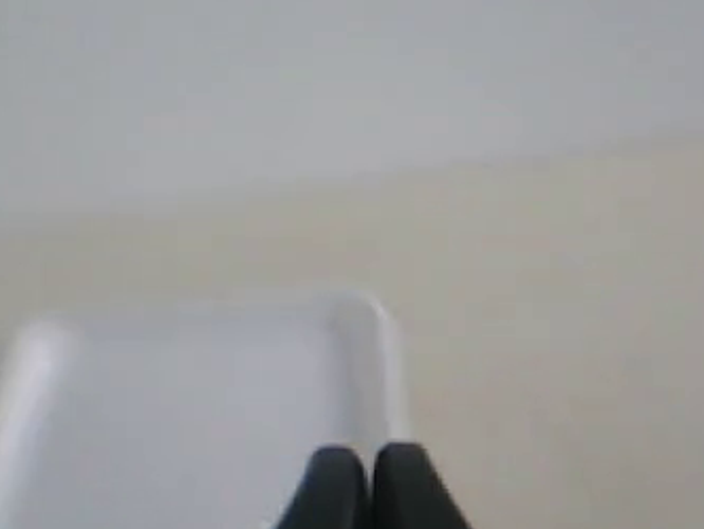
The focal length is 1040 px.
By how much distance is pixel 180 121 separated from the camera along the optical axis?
0.67m

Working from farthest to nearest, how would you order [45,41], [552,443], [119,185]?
[119,185] → [45,41] → [552,443]

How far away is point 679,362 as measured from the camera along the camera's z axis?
504mm

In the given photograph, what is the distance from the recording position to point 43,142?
2.180ft

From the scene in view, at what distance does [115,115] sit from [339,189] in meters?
0.15

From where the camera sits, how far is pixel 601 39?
2.193 ft

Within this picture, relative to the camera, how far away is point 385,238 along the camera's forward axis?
0.65 meters

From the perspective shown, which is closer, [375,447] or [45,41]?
[375,447]

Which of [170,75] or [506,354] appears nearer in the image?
[506,354]

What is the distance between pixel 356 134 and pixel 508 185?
4.31 inches

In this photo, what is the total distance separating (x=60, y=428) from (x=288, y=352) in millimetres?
120

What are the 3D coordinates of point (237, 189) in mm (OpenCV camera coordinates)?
(-76, -50, 695)

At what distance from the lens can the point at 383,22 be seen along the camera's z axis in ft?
2.13

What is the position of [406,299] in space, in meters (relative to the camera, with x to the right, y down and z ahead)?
(0.031, 0.020, 0.585)

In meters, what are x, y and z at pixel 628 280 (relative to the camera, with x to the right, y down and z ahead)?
(0.154, 0.009, 0.577)

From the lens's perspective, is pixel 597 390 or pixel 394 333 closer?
pixel 597 390

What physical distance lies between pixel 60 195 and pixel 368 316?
243mm

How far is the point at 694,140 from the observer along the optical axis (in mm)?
712

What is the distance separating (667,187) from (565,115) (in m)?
0.08

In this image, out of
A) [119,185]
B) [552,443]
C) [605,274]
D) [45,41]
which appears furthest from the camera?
[119,185]

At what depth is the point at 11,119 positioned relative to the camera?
654 millimetres

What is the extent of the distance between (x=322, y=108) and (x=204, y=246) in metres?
0.12

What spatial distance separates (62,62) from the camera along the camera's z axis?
2.100ft
